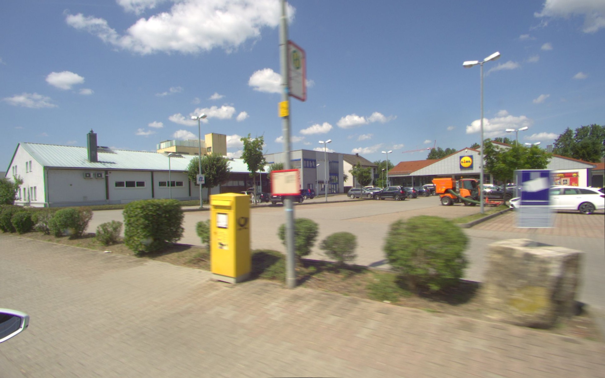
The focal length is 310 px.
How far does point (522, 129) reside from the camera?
2607cm

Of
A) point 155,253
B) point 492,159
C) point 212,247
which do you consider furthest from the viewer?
point 492,159

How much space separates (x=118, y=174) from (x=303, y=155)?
3486 cm

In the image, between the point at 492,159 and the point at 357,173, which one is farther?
the point at 357,173

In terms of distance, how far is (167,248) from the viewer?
22.9ft

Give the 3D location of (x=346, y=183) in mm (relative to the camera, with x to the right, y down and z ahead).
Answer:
(11024, -2805, 78779)

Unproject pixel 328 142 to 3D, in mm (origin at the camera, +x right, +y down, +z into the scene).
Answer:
(2729, -5295, 32675)

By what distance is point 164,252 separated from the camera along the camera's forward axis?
6.93 metres

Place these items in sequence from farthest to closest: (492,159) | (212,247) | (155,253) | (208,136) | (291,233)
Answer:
1. (208,136)
2. (492,159)
3. (155,253)
4. (212,247)
5. (291,233)

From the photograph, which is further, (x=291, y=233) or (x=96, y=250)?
(x=96, y=250)

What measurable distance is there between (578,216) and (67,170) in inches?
1590

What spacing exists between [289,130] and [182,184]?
4184cm

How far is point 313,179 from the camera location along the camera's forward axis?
64.6m

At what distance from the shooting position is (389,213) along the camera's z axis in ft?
60.9

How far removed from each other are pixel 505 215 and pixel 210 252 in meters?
16.8

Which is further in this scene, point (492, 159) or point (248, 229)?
point (492, 159)

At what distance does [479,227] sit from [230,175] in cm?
3487

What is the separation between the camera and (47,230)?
34.4ft

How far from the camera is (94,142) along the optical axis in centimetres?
3513

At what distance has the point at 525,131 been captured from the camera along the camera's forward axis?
26.1 m

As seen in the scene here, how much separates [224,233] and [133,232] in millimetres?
3286

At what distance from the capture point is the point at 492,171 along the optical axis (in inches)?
810

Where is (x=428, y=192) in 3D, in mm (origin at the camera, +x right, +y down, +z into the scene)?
(17735, -338, 43836)
